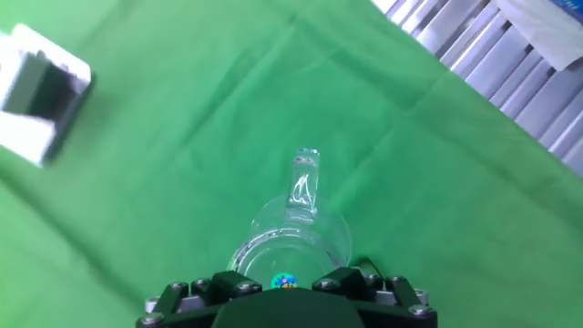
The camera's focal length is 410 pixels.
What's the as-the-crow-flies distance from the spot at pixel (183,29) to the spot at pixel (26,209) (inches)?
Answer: 8.4
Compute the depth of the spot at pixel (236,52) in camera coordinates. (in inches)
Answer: 14.6
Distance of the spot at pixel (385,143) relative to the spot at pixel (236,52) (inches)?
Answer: 6.1
